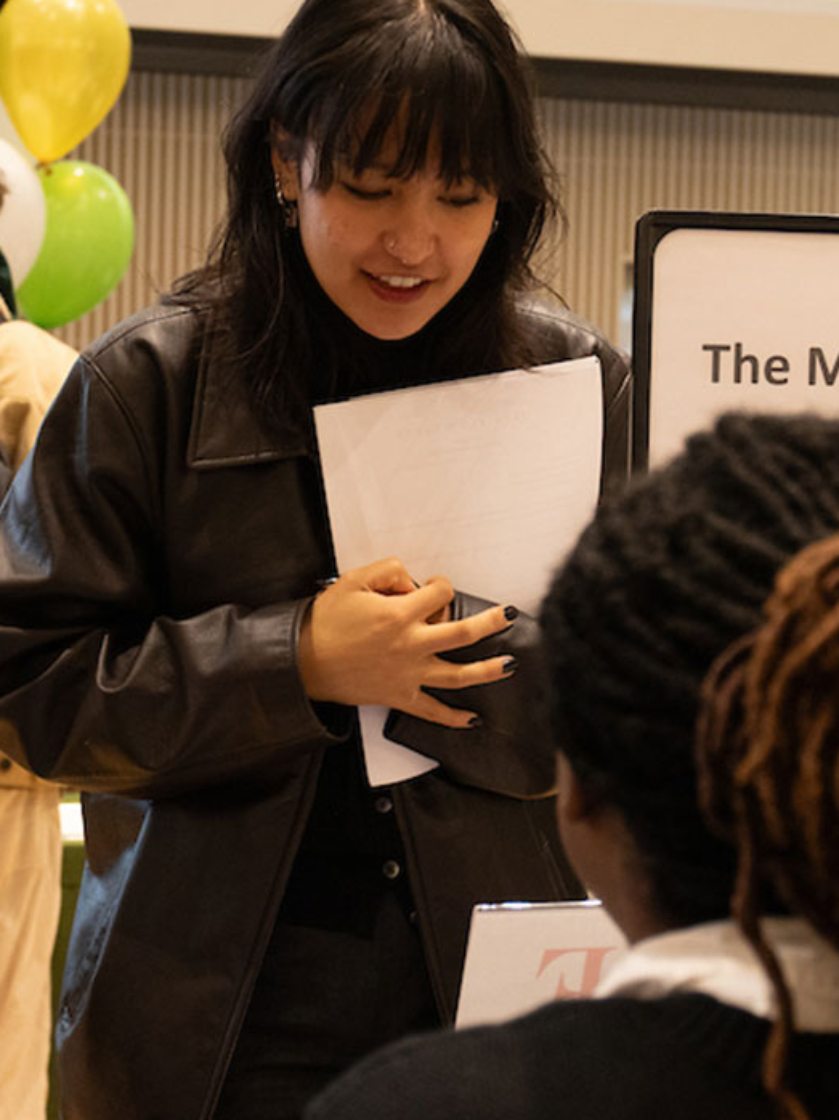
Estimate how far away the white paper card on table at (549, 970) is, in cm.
250.5
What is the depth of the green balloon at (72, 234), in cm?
489.2
